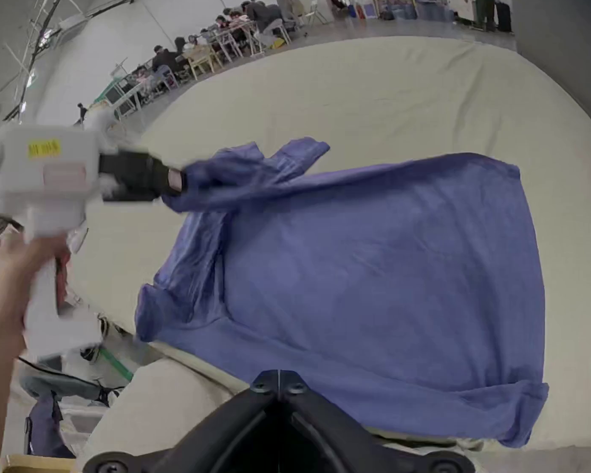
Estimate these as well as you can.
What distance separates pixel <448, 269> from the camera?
~9.4 in
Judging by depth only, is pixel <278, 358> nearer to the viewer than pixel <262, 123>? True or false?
true
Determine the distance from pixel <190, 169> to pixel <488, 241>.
~15.4 in
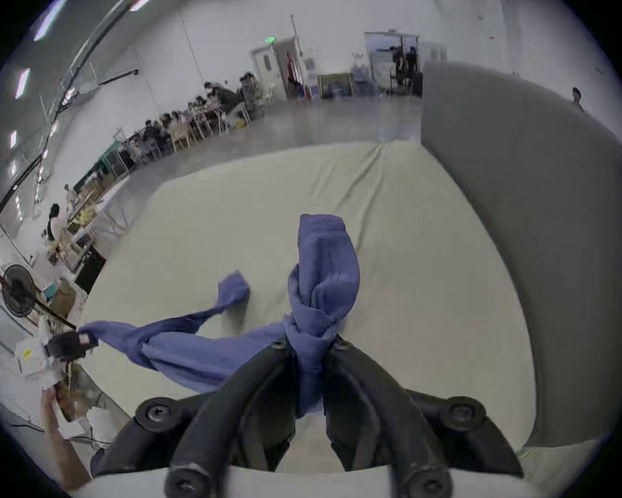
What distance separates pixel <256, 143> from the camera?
~114.1 in
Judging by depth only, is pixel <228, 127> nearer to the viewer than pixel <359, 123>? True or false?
false
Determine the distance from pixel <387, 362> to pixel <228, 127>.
~208.5 in
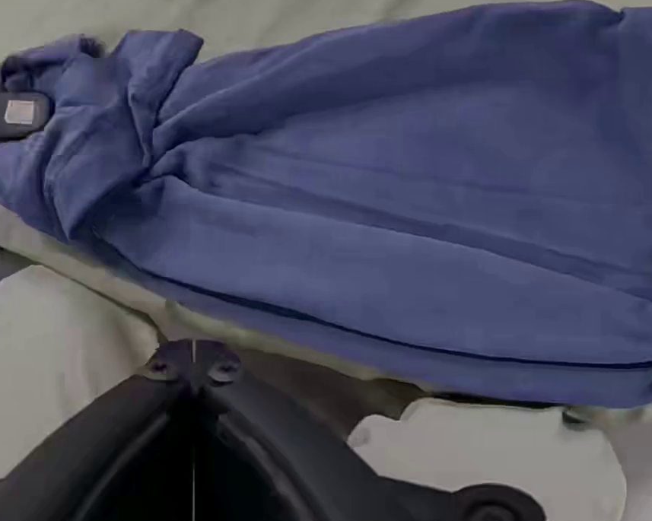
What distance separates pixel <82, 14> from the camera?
~12.3 in
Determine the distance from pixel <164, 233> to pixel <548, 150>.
~8.1 in
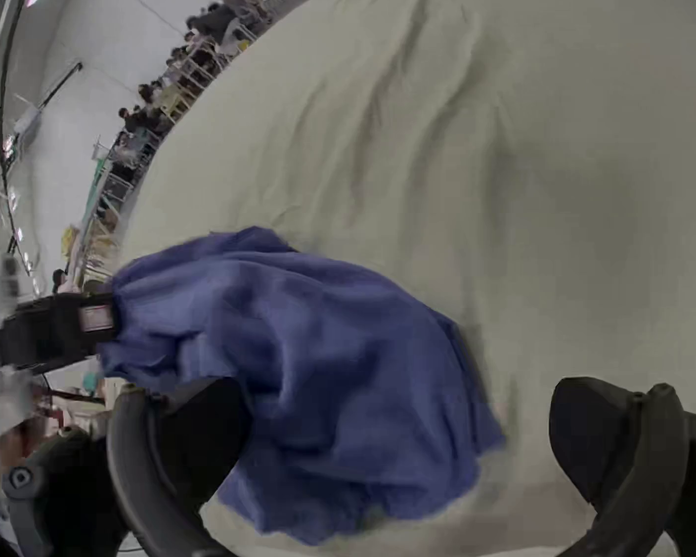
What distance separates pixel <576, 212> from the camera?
~4.7 in
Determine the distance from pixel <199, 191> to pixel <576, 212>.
~21.6 in
